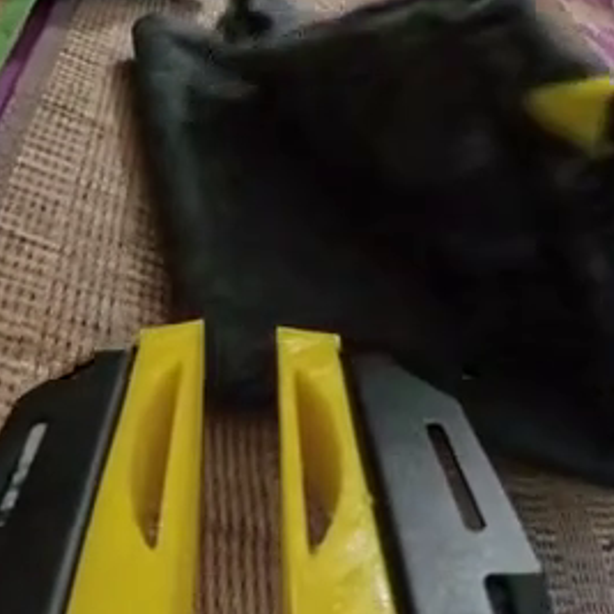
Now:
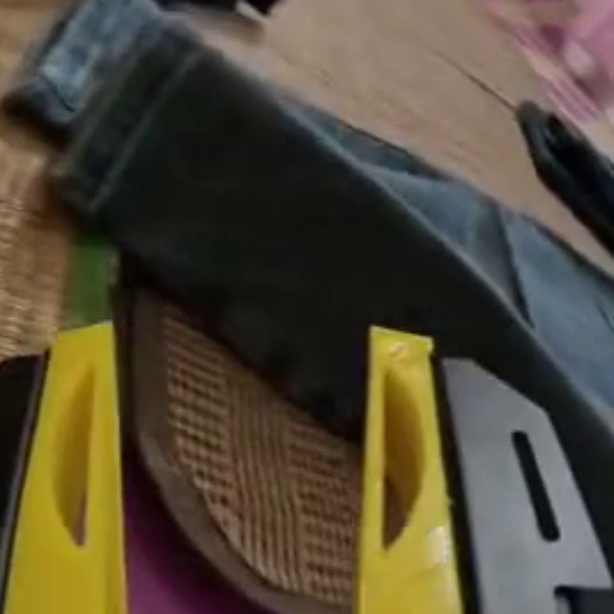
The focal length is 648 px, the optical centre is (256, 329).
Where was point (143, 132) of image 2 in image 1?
moved
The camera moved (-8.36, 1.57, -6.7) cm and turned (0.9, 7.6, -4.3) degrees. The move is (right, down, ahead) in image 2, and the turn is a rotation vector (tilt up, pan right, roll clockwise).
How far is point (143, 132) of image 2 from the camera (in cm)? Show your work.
In image 1: it moved, so can't triangulate
Depth by eye ~ 23.2 cm
